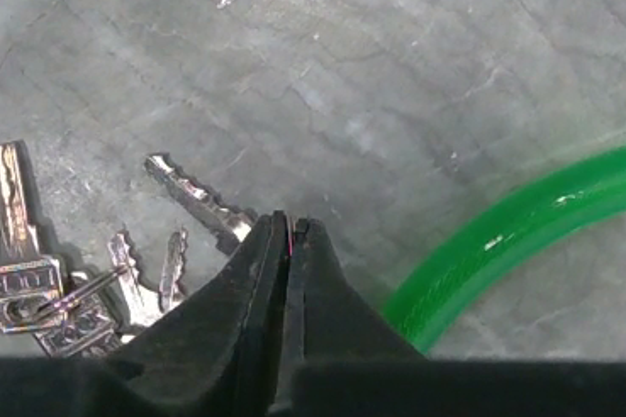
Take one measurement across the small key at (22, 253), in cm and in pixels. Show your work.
True span ~ 4.1 cm
Endpoints: (8, 142), (32, 330)
Span in the image = sqrt((32 - 8)**2 + (330 - 142)**2) = 190 px
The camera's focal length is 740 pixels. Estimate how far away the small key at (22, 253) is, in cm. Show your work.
Depth = focal length * true span / span in the image = 740 * 4.1 / 190 = 16.0 cm
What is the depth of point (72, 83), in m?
0.156
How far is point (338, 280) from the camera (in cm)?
10.6
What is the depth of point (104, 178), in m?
0.157
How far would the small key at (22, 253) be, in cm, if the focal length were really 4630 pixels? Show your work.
Depth = focal length * true span / span in the image = 4630 * 4.1 / 190 = 99.9 cm
